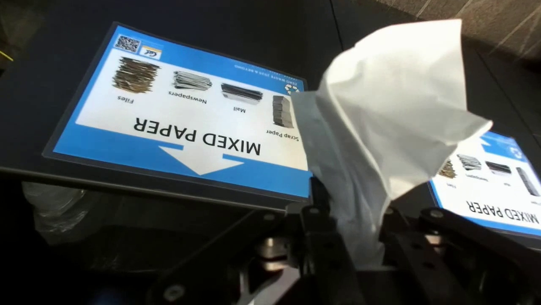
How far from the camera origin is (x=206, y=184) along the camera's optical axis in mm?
337

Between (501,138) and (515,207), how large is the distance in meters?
0.185

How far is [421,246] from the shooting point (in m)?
0.097

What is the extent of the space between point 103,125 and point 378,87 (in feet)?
0.999

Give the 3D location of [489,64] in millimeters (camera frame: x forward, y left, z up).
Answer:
(879, -618, 256)

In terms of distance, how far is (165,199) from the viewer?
0.325 metres

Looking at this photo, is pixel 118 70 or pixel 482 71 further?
pixel 482 71

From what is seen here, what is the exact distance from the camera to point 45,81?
34.5 cm

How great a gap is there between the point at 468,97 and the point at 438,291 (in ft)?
2.499

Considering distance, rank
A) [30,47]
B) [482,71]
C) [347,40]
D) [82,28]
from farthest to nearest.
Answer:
[482,71]
[347,40]
[82,28]
[30,47]

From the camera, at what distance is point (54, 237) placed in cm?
43.3

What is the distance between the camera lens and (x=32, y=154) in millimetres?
294

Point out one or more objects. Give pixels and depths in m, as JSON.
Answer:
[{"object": "paper", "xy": [392, 97], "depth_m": 0.137}]

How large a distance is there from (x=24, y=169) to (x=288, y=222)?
0.935 ft

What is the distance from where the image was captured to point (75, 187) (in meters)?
0.304

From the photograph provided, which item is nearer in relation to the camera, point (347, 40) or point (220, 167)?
point (220, 167)

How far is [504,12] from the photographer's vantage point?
0.873 m

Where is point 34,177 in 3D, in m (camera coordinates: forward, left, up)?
(0.289, 0.221, -0.022)
